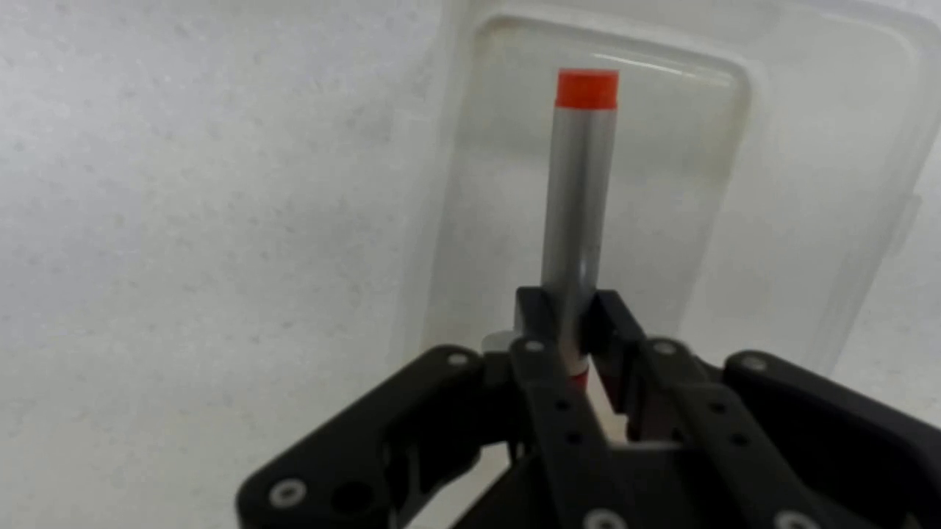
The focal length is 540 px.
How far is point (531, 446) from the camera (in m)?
0.098
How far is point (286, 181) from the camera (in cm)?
20.3
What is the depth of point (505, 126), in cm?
20.0
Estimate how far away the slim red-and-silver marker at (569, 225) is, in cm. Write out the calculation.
Real span ≈ 1.6 cm
Opposite edges: (545, 223), (602, 229)
Apparent span = √((602 − 545)² + (229 − 223)²) = 57 px
Depth = focal length × real span / apparent span = 540 × 1.6 / 57 = 15.2 cm
